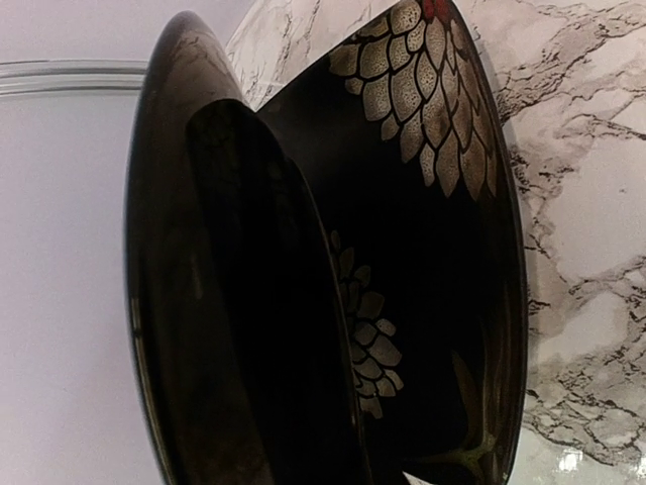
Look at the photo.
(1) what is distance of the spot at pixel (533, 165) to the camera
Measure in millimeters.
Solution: 101 millimeters from the camera.
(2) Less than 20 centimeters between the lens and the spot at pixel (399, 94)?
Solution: Yes
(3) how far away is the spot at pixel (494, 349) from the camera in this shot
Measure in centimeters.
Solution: The spot at pixel (494, 349) sits about 11.2 centimeters away.
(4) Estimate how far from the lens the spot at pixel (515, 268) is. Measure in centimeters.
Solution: Close to 10.6 centimeters.
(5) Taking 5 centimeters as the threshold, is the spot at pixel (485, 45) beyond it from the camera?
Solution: Yes
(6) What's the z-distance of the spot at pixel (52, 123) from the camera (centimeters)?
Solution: Somewhere near 26.8 centimeters.
